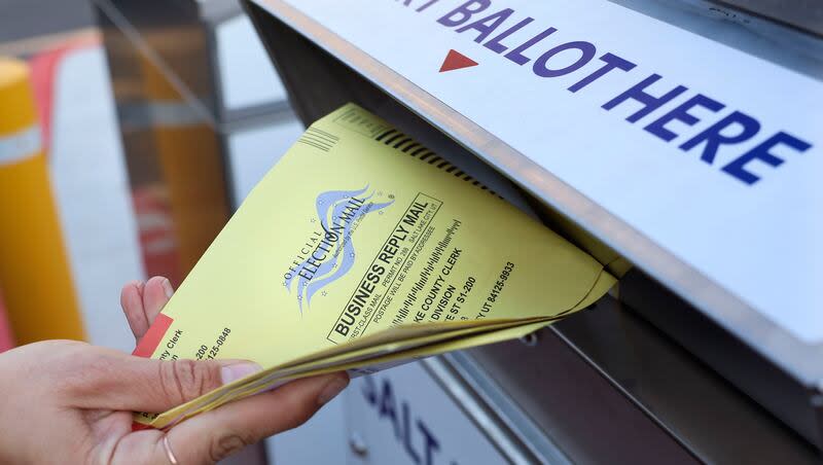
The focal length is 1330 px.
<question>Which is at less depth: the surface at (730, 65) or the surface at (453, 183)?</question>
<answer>the surface at (730, 65)</answer>
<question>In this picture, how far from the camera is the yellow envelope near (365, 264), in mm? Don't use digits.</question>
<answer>five hundred twenty-nine millimetres</answer>
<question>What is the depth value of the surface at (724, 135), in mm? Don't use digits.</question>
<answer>four hundred fifty-one millimetres</answer>
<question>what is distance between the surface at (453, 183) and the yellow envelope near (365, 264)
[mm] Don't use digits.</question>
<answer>fifty-seven millimetres</answer>
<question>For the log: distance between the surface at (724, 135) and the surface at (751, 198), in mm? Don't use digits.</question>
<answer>thirty-two millimetres</answer>
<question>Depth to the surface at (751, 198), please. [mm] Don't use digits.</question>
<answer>four hundred twenty-seven millimetres</answer>
